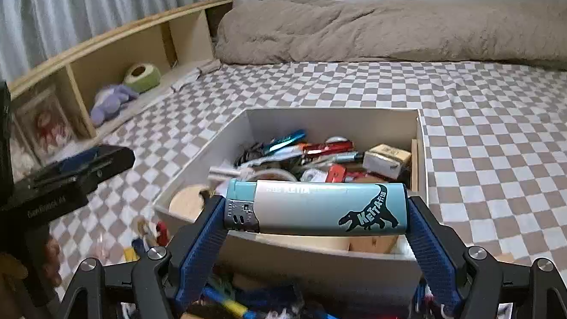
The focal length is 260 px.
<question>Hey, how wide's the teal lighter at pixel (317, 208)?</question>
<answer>Approximately 2.2 cm.</answer>
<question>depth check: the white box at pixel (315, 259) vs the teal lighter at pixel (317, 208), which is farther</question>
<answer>The white box.</answer>
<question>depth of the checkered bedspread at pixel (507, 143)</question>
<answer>Approximately 44.7 cm.</answer>
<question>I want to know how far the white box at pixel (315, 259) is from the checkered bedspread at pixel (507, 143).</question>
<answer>Approximately 47.2 cm.</answer>
